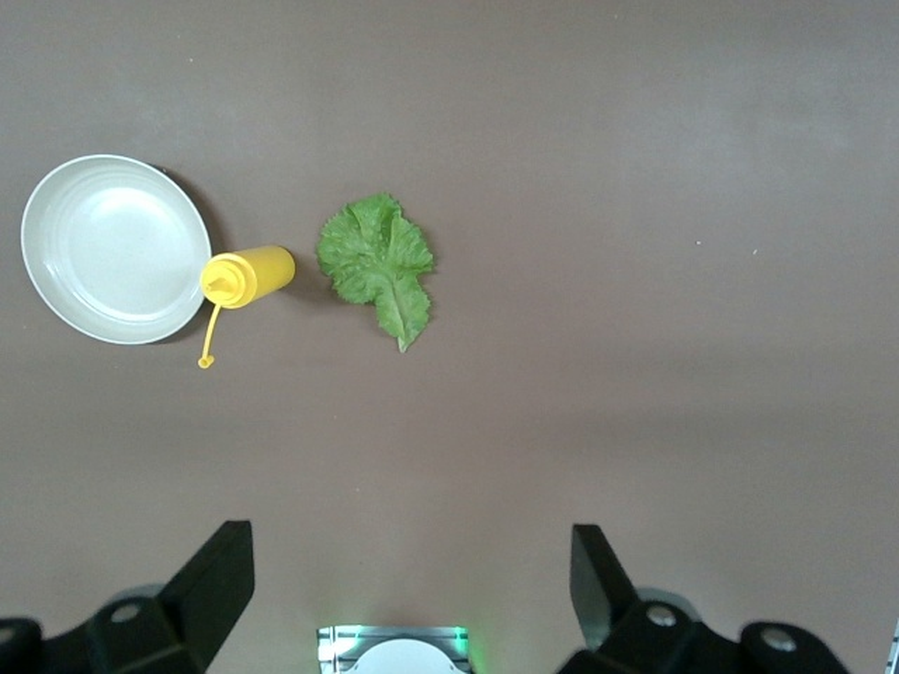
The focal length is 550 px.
Across, is the leaf located at 372,252 bigger than 20 centimeters?
A. Yes
B. No
Answer: B
